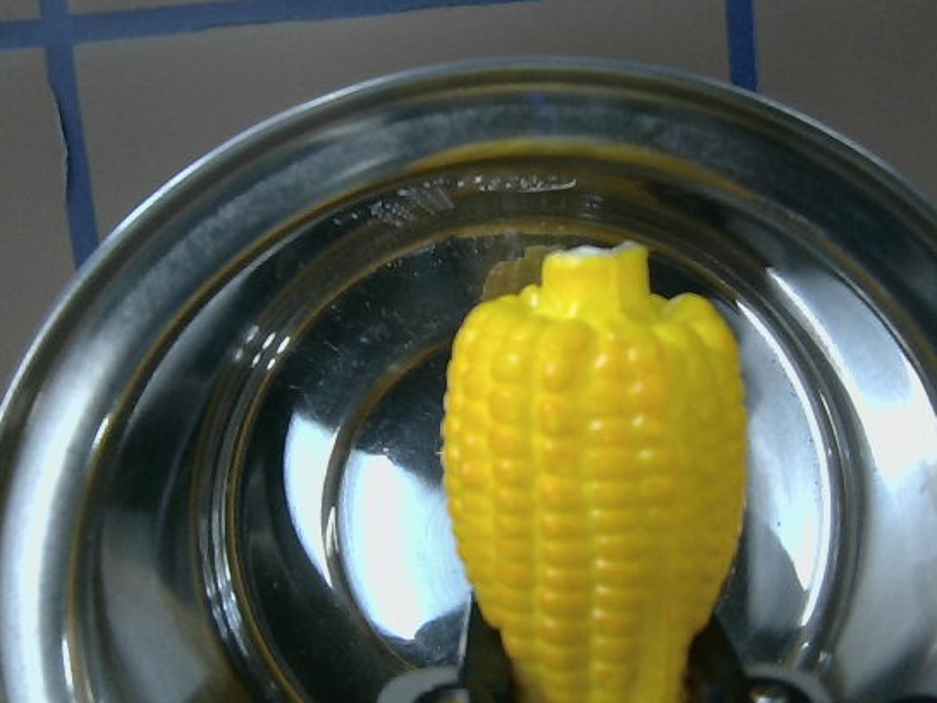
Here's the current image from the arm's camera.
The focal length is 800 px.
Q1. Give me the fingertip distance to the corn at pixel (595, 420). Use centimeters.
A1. 6.8 centimeters

